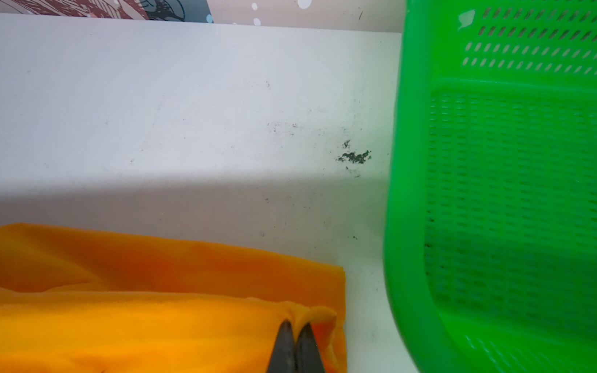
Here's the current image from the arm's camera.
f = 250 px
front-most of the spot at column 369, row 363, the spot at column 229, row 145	spot at column 369, row 363
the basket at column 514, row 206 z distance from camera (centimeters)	19.3
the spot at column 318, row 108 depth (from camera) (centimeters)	24.2
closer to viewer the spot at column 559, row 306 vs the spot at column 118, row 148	spot at column 559, row 306
